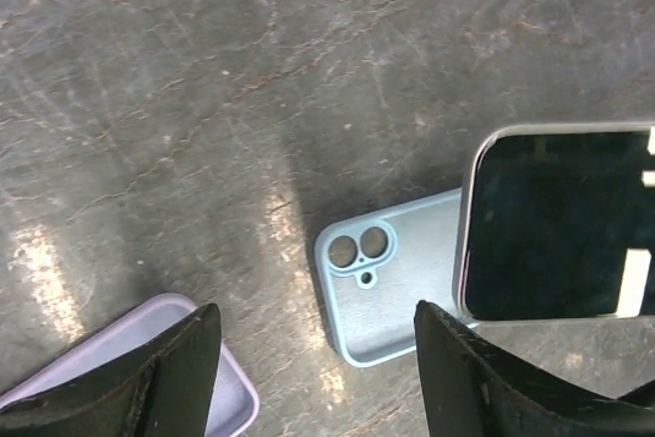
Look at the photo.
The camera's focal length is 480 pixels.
> Is the gripper's aim off the phone located at (583, 224) by no more than 4 centimetres?
(A) Yes (B) No
B
> Left or right: which way must the jaws travel to line up with the lavender case located at (235, 398)?
(A) left (B) right
A
> If we only count the gripper's forward direction, how far is the lavender case located at (235, 398) from the fingertips?
(A) 2.3 centimetres (B) 1.3 centimetres
B
